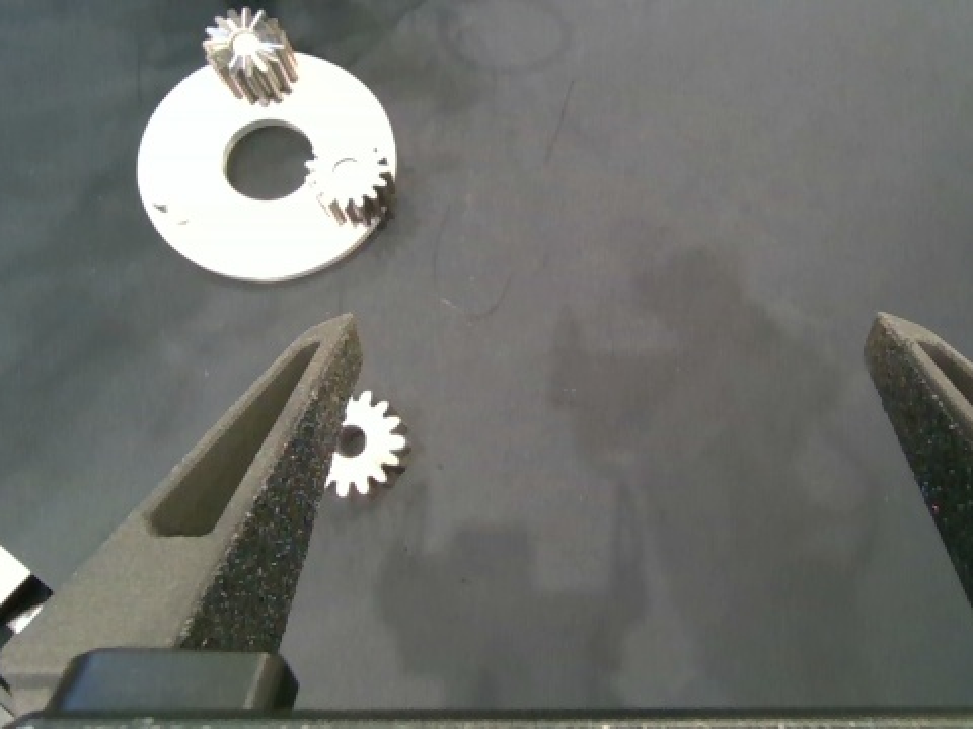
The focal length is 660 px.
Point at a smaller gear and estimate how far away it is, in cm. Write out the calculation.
Location: (351, 181)
Endpoints: (317, 195), (393, 182)
Span in pixels = √((393 − 317)² + (195 − 182)²) = 77 px
True span ≈ 3.9 cm
Distance from the camera = focal length × true span / span in pixels = 660 × 3.9 / 77 = 33.4 cm
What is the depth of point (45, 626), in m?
0.066
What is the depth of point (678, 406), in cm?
35.8
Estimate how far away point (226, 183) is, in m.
0.359
